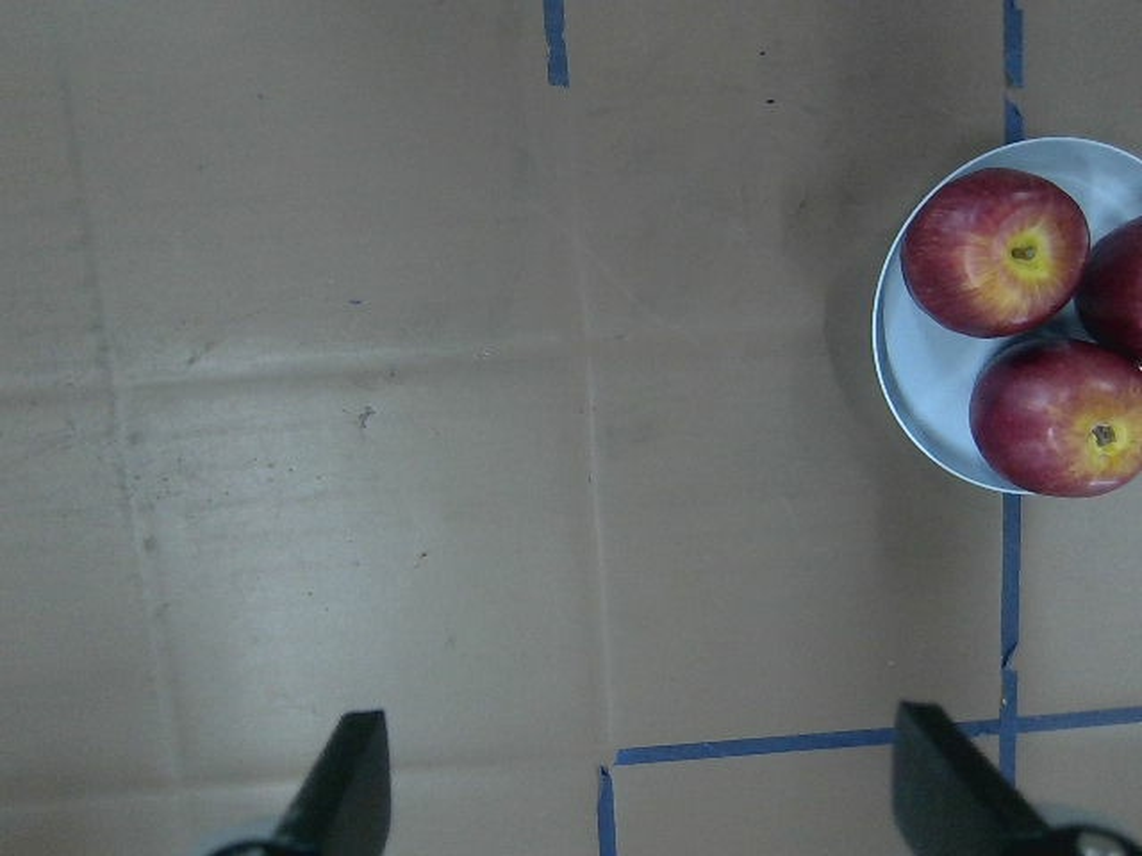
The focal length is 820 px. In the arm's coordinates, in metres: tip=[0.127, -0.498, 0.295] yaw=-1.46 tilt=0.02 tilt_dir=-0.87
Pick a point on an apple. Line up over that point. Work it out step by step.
Apple: pixel (996, 245)
Where the gripper would land: (592, 489)
Error right in the image ≈ 0.182 m
Error up in the image ≈ 0.120 m
Image right, in the arm's axes = (cos(yaw), sin(yaw)) = (cos(-1.46), sin(-1.46)) = (0.111, -0.994)
Image up, in the arm's axes = (-sin(yaw), cos(yaw)) = (0.994, 0.111)
Move = error right * image right + error up * image up = 0.182 * (0.111, -0.994) + 0.120 * (0.994, 0.111) = (0.139, -0.168) m
Goal = tip + move = (0.127, -0.498) + (0.139, -0.168) = (0.266, -0.666) m
Distance to move = sqrt(0.139^2 + (-0.168)^2) = 0.218 m
Lined up already (within 0.02 m)? 0.218 >= 0.02, so no
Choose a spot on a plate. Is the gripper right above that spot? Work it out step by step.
Plate: pixel (930, 364)
Where the gripper would land: (592, 489)
Error right in the image ≈ 0.183 m
Error up in the image ≈ 0.065 m
Image right, in the arm's axes = (cos(yaw), sin(yaw)) = (cos(-1.46), sin(-1.46)) = (0.111, -0.994)
Image up, in the arm's axes = (-sin(yaw), cos(yaw)) = (0.994, 0.111)
Move = error right * image right + error up * image up = 0.183 * (0.111, -0.994) + 0.065 * (0.994, 0.111) = (0.085, -0.175) m
Goal = tip + move = (0.127, -0.498) + (0.085, -0.175) = (0.212, -0.673) m
Distance to move = sqrt(0.085^2 + (-0.175)^2) = 0.195 m
Lined up (within 0.02 m)? 0.195 >= 0.02, so no
